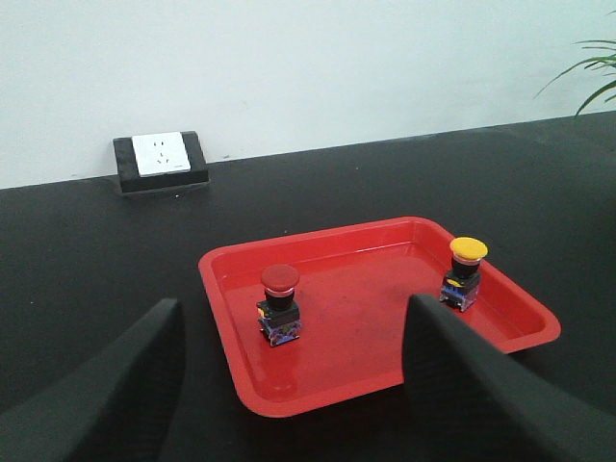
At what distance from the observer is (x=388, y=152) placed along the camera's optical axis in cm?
100.9

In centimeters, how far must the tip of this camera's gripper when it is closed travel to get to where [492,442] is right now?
5.4

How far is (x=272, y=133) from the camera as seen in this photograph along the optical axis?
0.965 metres

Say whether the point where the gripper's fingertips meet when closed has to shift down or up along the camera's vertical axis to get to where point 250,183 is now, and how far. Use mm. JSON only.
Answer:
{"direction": "up", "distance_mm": 79}

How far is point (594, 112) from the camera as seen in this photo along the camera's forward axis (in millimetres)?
1324

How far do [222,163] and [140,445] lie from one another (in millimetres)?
866

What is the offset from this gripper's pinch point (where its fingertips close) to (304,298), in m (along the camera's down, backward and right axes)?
(0.073, -0.431, 0.006)

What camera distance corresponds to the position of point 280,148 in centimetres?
98.8

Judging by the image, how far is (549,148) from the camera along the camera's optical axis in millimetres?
1053

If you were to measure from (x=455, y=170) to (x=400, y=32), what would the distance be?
0.309 m

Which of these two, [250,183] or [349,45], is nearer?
[250,183]

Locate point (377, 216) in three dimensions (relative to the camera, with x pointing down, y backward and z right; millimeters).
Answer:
(9, -749, 124)

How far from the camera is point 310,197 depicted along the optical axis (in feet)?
2.646

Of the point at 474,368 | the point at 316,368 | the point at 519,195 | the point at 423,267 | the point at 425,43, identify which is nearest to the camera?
the point at 474,368

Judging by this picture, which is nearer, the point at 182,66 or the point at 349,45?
the point at 182,66

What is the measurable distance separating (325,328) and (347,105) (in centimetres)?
61.3

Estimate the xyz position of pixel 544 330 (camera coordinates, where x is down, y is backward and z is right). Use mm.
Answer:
(118, -470, 239)

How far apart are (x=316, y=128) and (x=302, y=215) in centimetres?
31.1

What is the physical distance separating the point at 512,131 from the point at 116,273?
0.968 m

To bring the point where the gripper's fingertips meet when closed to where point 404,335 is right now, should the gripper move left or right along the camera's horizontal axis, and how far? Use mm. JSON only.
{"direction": "right", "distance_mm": 27}

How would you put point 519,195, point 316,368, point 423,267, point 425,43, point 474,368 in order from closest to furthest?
1. point 474,368
2. point 316,368
3. point 423,267
4. point 519,195
5. point 425,43

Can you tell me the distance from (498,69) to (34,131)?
988 mm

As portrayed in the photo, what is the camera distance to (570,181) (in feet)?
2.920

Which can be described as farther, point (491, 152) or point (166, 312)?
point (491, 152)

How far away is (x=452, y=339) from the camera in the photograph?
0.095m

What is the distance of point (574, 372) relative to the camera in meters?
0.469

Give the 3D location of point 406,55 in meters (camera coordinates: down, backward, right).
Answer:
(-0.328, -1.009, 0.226)
